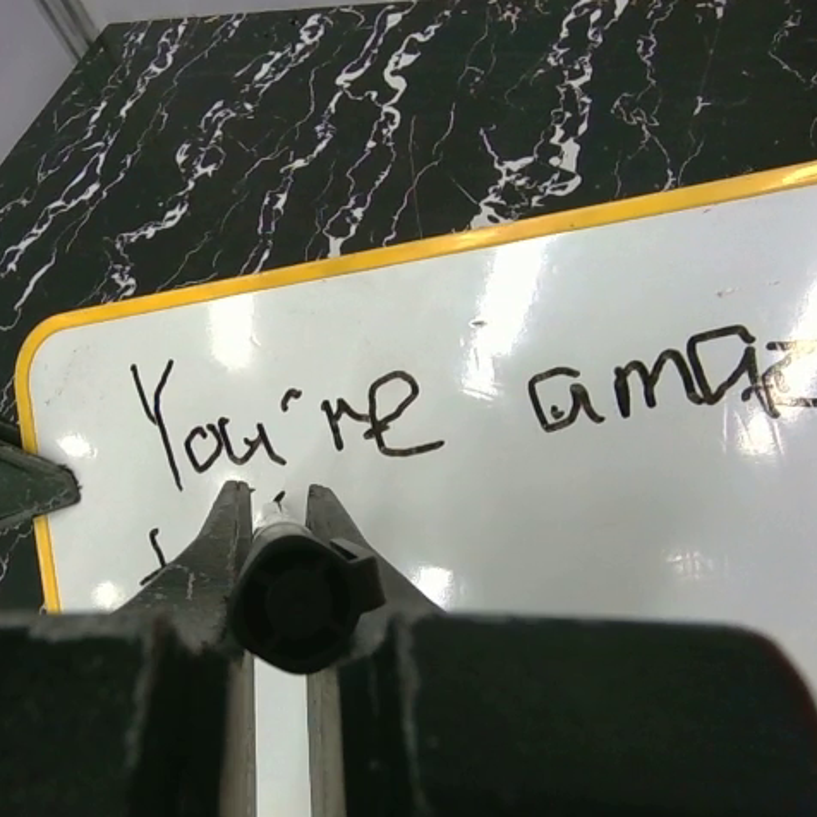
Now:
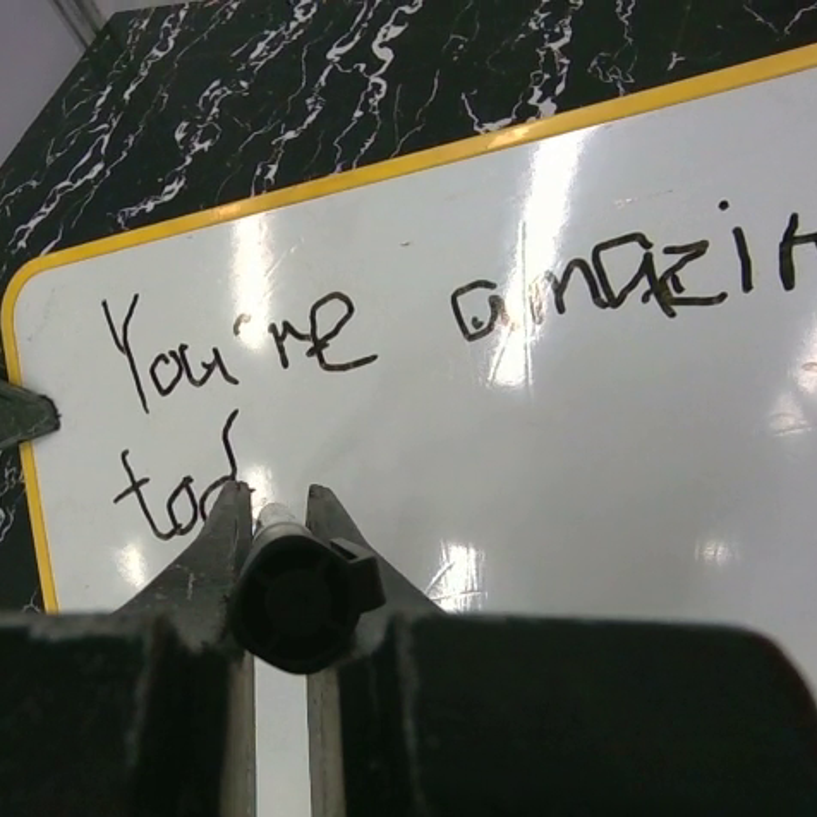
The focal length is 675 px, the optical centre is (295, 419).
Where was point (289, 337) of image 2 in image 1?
[344, 416]
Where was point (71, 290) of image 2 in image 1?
[96, 352]
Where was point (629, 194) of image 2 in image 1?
[730, 284]
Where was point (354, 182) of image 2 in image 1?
[420, 254]
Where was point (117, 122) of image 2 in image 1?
[113, 141]
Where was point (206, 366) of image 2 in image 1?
[249, 443]
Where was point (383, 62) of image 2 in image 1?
[396, 91]
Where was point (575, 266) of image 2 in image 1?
[668, 358]
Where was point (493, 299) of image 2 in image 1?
[575, 388]
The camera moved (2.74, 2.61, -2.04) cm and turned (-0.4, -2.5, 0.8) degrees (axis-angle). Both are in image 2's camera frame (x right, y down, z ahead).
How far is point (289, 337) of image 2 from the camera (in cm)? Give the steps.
Same point in image 1: (344, 416)
Lens distortion: small
Without the rotation = (344, 416) rotated by (0.4, 2.5, -0.8) degrees = (374, 410)
Disparity in x = 374 - 289 = 85 px
Pixels from centre = 374 - 295 = 79 px
Depth = (focal length * move right - pixels from centre * move ahead) / disparity = (675 * 2.74 - 79 * (-2.04)) / 85 = (1849.5 - (-161.16)) / 85 = 2010.66 / 85 = 23.7 cm
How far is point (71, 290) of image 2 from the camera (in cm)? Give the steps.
Same point in image 1: (96, 352)
Lens distortion: small
Without the rotation = (96, 352) rotated by (0.4, 2.5, -0.8) degrees = (127, 351)
Disparity in y = 351 - 290 = 61 px
Pixels from centre = 351 - 419 = -68 px
Depth = (focal length * move down - pixels from centre * move ahead) / disparity = (675 * 2.61 - (-68) * (-2.04)) / 61 = (1761.75 - 138.72) / 61 = 1623.03 / 61 = 26.6 cm
